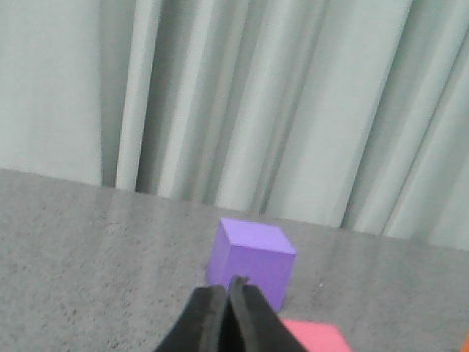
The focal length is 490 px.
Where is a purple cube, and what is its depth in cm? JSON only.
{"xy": [254, 250], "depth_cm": 42.1}
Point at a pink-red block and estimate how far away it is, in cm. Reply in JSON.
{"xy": [323, 341], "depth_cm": 30.3}
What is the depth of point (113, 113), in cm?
64.9
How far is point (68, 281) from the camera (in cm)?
41.3
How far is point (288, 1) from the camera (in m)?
0.610
